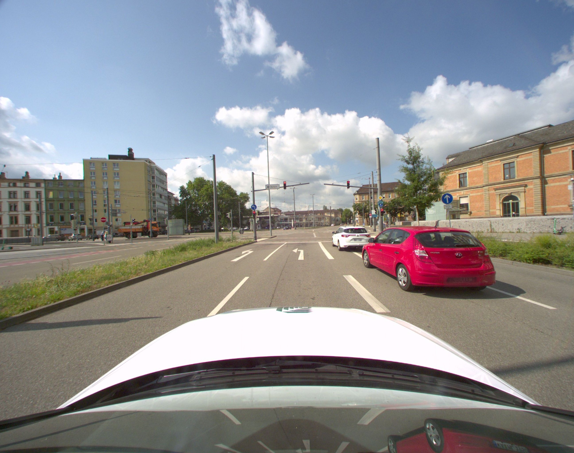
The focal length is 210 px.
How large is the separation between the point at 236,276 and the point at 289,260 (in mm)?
3135

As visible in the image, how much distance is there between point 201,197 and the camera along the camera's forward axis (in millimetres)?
73073

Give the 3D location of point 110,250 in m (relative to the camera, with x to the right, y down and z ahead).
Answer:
(-15.75, 2.16, 18.75)

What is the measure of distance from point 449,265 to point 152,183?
8275 cm

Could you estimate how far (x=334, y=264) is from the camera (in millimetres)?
8206

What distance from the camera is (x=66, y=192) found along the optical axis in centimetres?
6109

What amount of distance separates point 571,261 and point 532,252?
910mm

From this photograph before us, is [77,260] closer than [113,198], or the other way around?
[77,260]

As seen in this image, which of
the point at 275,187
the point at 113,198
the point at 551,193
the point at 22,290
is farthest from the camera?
the point at 113,198

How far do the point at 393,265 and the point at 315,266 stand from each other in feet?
9.77

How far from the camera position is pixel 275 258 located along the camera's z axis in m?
9.85

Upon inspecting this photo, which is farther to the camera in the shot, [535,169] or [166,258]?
[535,169]

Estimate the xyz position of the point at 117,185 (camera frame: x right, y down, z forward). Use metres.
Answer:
(-51.50, -11.62, 63.90)

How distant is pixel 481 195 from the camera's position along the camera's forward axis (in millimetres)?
35268

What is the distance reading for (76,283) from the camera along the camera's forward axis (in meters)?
5.73

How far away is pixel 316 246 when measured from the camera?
15.1 meters

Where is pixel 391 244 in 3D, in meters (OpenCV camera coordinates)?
(2.66, 0.50, 5.68)

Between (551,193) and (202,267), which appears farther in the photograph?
(551,193)

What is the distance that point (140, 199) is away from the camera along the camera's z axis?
65.1 meters

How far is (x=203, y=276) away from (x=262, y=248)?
764 centimetres

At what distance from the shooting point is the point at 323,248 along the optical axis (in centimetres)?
1372

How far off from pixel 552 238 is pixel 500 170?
35238 mm

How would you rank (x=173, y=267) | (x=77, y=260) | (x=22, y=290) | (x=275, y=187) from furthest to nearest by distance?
1. (x=275, y=187)
2. (x=77, y=260)
3. (x=173, y=267)
4. (x=22, y=290)
